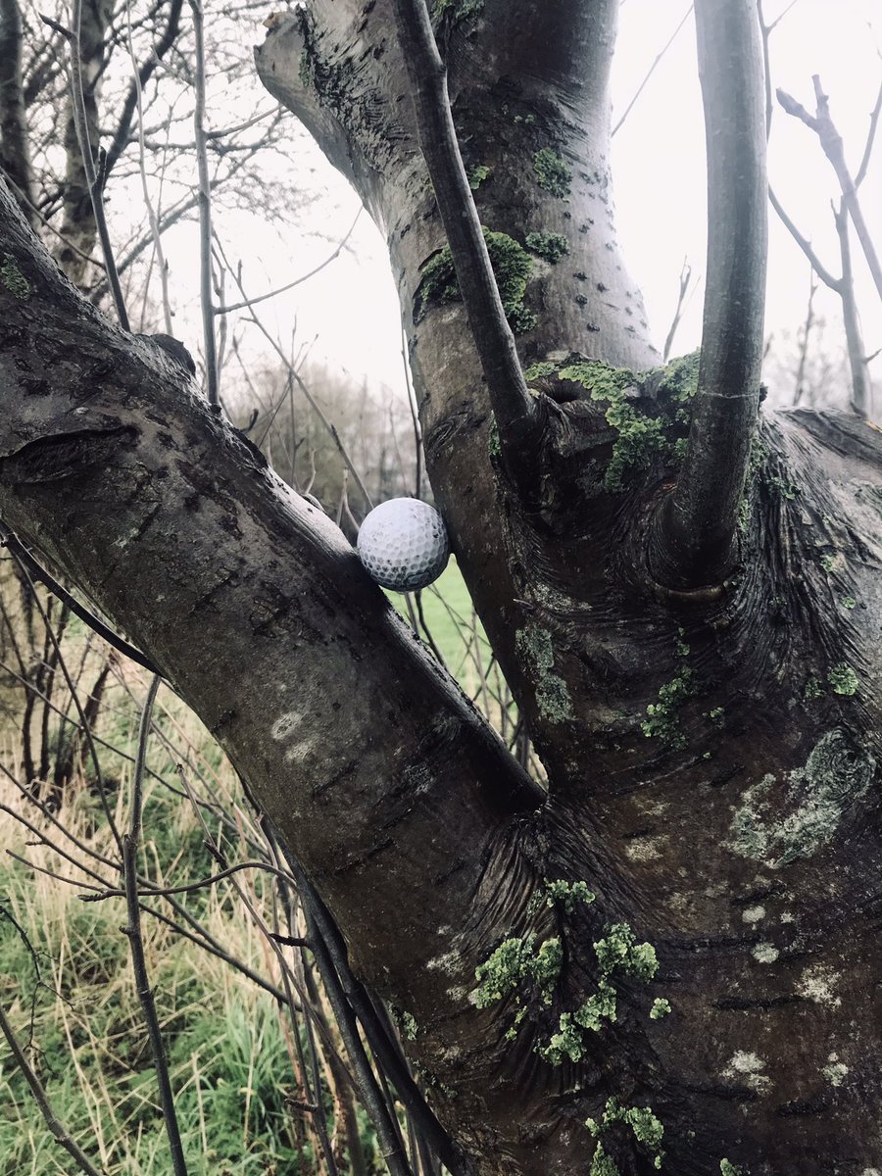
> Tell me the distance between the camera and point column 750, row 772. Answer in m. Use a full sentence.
By my estimate, point column 750, row 772 is 0.356 meters from the camera.
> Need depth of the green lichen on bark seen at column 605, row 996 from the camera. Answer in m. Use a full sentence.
Along the camera's viewing axis, the green lichen on bark seen at column 605, row 996 is 0.355 meters out.
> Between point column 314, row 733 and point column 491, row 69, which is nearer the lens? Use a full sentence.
Of point column 491, row 69 and point column 314, row 733, the shallower in depth is point column 314, row 733.
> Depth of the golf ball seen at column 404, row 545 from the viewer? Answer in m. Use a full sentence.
Looking through the camera, the golf ball seen at column 404, row 545 is about 0.448 meters away.
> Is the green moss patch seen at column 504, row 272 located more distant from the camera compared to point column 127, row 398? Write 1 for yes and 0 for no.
1
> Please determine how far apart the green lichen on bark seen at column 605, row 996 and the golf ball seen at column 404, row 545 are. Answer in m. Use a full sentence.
The distance from the green lichen on bark seen at column 605, row 996 to the golf ball seen at column 404, row 545 is 0.213 meters.
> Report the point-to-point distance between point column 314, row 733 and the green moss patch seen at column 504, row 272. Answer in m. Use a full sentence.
The real-world distance between point column 314, row 733 and the green moss patch seen at column 504, row 272 is approximately 0.232 meters.
